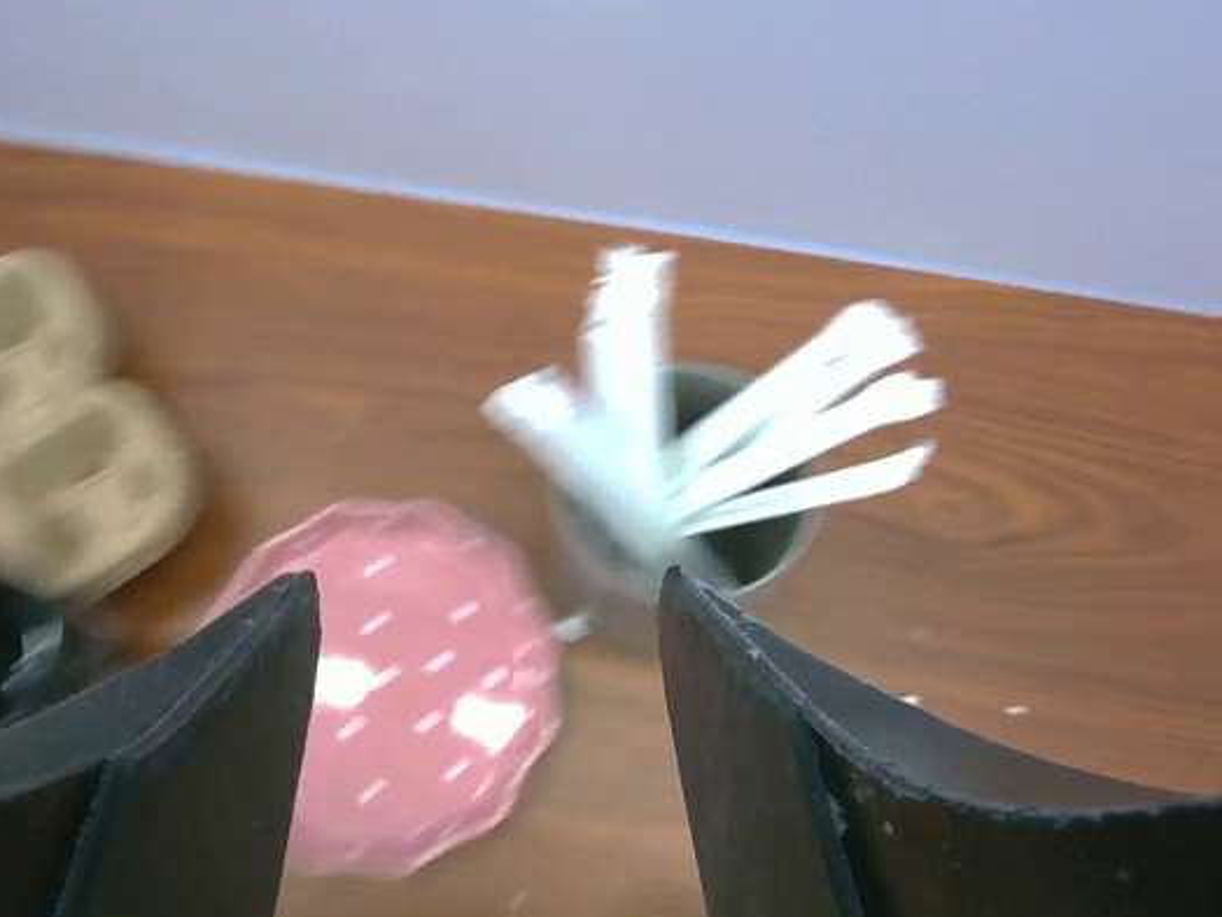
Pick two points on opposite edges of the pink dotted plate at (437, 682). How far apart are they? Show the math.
Actual size ≈ 19.6 cm
Edges: (340, 503), (454, 846)
Size in pixels = √((454 − 340)² + (846 − 503)²) = 361 px
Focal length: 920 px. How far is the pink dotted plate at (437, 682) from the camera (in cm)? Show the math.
Depth = focal length × actual size ÷ size in pixels = 920 × 19.6 ÷ 361 = 50.0 cm
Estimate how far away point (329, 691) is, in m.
0.505
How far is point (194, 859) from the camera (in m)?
0.092
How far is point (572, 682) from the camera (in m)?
0.509
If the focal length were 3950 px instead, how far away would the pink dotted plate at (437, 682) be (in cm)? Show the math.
Depth = focal length × actual size ÷ size in pixels = 3950 × 19.6 ÷ 361 = 214.5 cm
